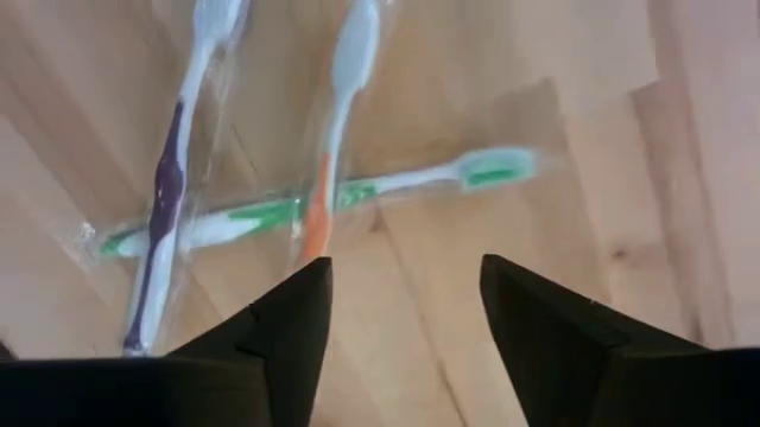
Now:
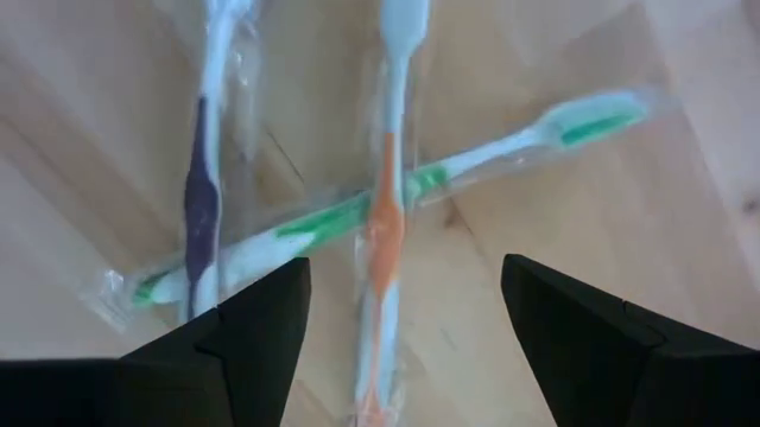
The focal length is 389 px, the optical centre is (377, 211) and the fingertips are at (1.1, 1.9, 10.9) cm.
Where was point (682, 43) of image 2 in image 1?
[581, 118]
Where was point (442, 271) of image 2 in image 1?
[363, 266]
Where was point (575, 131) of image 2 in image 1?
[479, 175]
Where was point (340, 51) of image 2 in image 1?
[299, 81]
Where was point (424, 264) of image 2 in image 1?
[349, 259]
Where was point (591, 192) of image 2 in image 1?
[491, 224]
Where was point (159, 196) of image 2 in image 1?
[135, 169]
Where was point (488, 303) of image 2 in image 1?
[400, 300]
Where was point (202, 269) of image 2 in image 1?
[162, 235]
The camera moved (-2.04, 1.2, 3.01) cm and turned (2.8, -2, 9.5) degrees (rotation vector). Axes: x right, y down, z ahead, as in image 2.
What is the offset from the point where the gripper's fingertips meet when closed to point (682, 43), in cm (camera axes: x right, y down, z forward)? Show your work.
Match in image 1: (581, 118)
Lens distortion: small
Without the rotation = (581, 118) rotated by (-2.8, 2, -9.5) degrees = (579, 103)
Parallax in x = 579 − 682 = -103 px
Pixels from centre = 579 − 377 = 202 px
Depth = (focal length × move right − pixels from centre × move ahead) / parallax = (389 × (-2.04) − 202 × 3.01) / (-103) = (-793.56 − 608.02) / (-103) = -1401.58 / (-103) = 13.6 cm
Right of the camera ≈ 10.8 cm
Down from the camera ≈ -6.0 cm
From the fingertips = (right, down, depth) − fingertips = (10.8, -6.0, 13.6) − (1.1, 1.9, 10.9) = (9.7, -7.9, 2.7) cm
Between the fingers? no
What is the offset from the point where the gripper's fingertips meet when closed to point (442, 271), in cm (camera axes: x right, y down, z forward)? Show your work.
Match in image 1: (363, 266)
Lens distortion: small
Without the rotation = (363, 266) rotated by (-2.8, 2, -9.5) degrees = (387, 286)
Parallax in x = 387 − 442 = -55 px
Pixels from centre = 387 − 377 = 10 px
Depth = (focal length × move right − pixels from centre × move ahead) / parallax = (389 × (-2.04) − 10 × 3.01) / (-55) = (-793.56 − 30.1) / (-55) = -823.66 / (-55) = 15.0 cm
Right of the camera = (x − centre x) × depth / focal length = (442 − 377) × 15.0 / 389 = 2.5 cm
Down from the camera = (y − centre y) × depth / focal length = (271 − 211) × 15.0 / 389 = 2.3 cm
From the fingertips = (right, down, depth) − fingertips = (2.5, 2.3, 15.0) − (1.1, 1.9, 10.9) = (1.4, 0.4, 4.1) cm
Between the fingers? no
